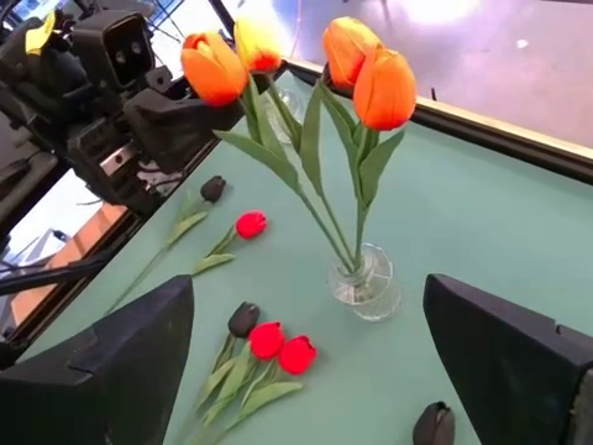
Q: If someone behind the camera can't find the red tulip seen at (267, 338), should I say check to the left or right of the yellow-and-red tulip seen at (386, 90)? Answer in JSON.
A: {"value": "left"}
Q: Which side, left or right, should the arm veer to deliberately nudge the yellow-and-red tulip seen at (386, 90)? Answer in JSON.
A: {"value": "right"}
Q: A card covers exactly one half of the image, left or right. Which half must it be if the dark tulip seen at (435, 427) is hidden? Answer in JSON.
A: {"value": "right"}
Q: To make 'the yellow-and-red tulip seen at (386, 90) is ___ the camera than the dark tulip seen at (435, 427)' true, which would you put in the blank, closer to or farther from? Answer in JSON.
A: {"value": "closer to"}
